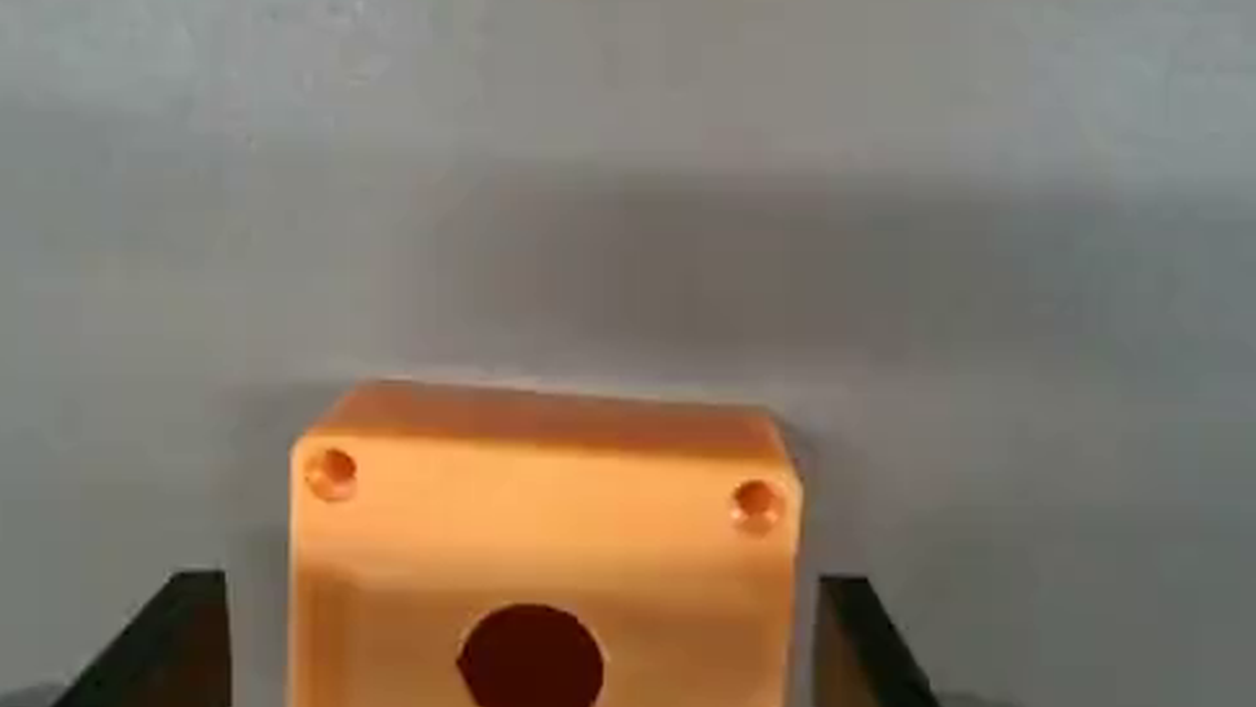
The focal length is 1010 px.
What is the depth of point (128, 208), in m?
0.177
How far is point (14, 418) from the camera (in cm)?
18.3
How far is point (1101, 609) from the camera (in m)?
0.182
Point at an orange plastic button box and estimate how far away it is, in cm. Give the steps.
Position in the image: (539, 615)
Edges: (290, 616), (787, 648)
Size in pixels = √((787 - 290)² + (648 - 616)²) = 498 px
Actual size ≈ 7.5 cm
Distance from the camera = focal length × actual size / size in pixels = 1010 × 7.5 / 498 = 15.2 cm
